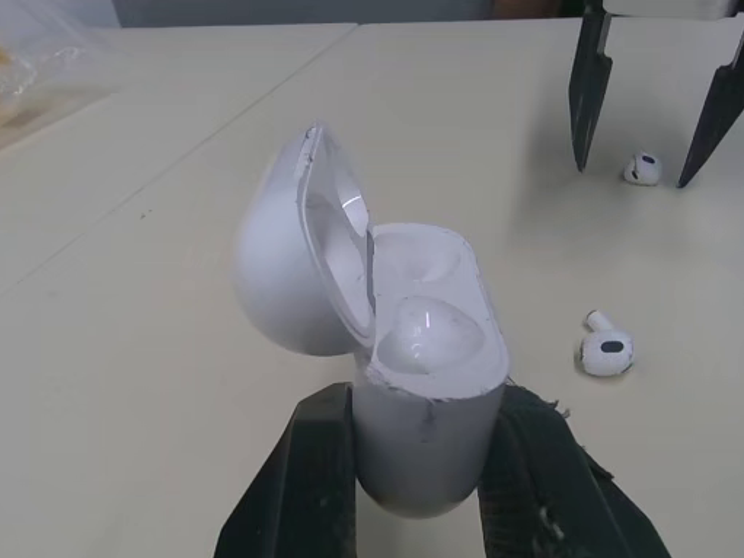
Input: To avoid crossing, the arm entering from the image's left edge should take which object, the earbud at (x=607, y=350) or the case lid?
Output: the case lid
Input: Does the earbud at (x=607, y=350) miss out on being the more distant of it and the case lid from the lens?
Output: no
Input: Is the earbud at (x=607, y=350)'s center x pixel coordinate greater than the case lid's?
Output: yes
